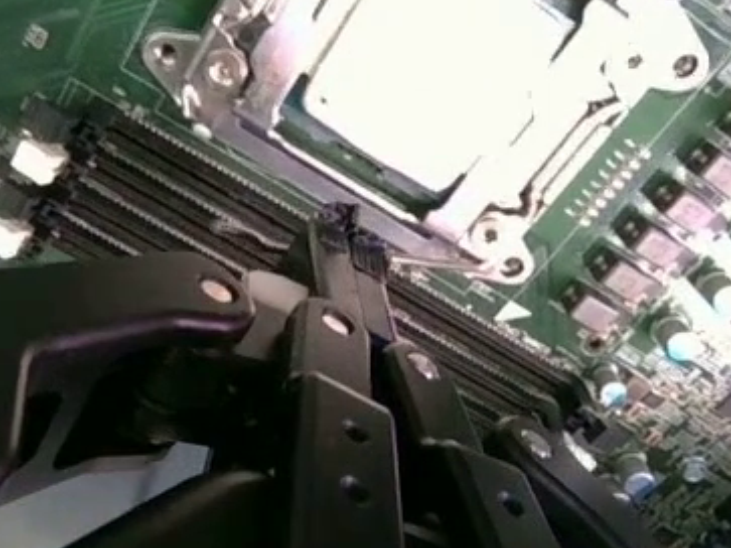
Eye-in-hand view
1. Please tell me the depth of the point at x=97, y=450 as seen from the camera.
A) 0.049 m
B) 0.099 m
B
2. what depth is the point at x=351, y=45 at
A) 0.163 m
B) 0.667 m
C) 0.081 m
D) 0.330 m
A
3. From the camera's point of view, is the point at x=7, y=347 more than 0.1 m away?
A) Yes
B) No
B
